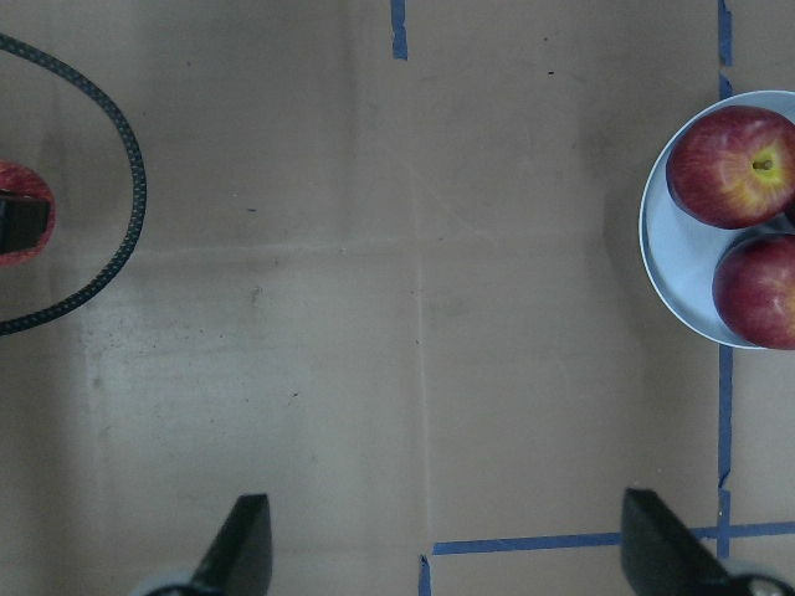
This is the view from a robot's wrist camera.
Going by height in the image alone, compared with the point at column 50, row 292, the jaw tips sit lower.
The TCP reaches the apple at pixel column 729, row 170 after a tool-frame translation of 7.5 inches to the right, 4.7 inches up and 8.0 inches forward.
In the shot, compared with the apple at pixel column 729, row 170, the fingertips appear lower.
